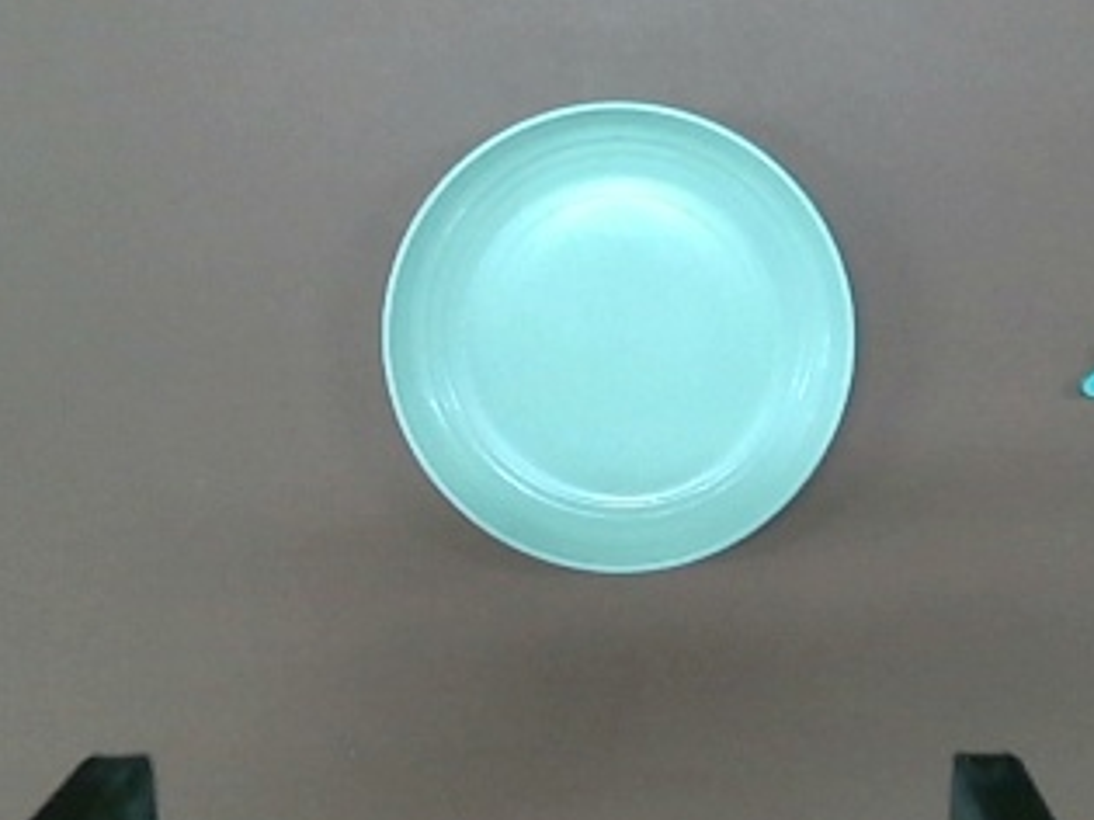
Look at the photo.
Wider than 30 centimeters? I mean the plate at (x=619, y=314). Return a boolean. false
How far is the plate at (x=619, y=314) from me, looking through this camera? The plate at (x=619, y=314) sits about 58.1 centimeters away.
